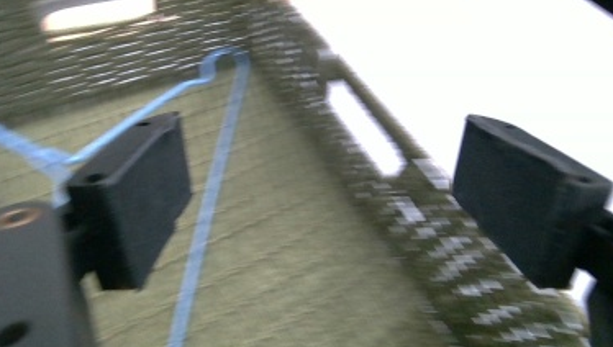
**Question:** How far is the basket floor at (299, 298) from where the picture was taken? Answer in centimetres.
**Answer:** About 25.7 centimetres

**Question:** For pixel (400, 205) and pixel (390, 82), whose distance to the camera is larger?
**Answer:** Pixel (390, 82)

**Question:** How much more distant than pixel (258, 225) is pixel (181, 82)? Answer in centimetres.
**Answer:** About 7.0 centimetres

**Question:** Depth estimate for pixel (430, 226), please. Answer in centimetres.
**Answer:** About 23.3 centimetres

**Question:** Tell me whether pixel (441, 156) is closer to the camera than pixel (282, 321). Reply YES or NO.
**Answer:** NO

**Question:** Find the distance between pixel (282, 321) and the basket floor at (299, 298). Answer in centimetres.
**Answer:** About 2.0 centimetres

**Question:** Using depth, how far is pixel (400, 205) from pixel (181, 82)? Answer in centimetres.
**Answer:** About 24.6 centimetres

